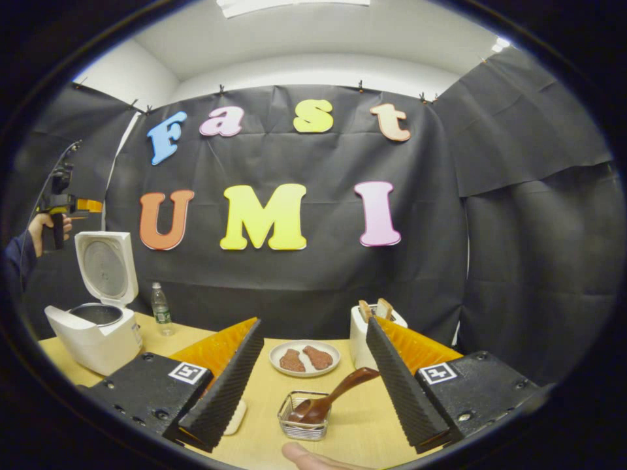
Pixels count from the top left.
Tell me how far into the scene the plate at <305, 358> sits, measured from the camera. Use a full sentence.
The camera sees the plate at <305, 358> at a depth of 53.2 cm.
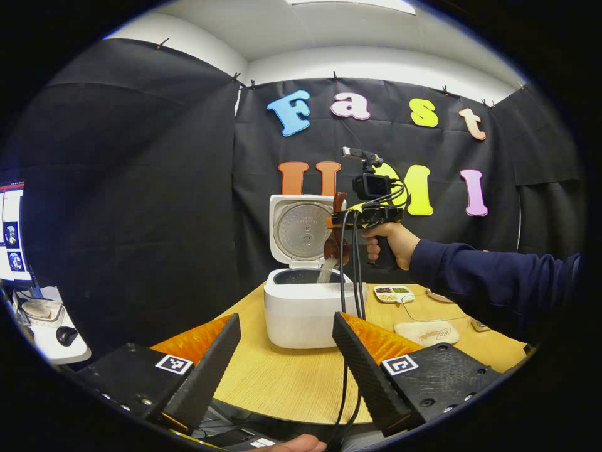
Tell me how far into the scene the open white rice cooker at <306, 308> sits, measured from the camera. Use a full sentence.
The camera sees the open white rice cooker at <306, 308> at a depth of 35.5 cm.
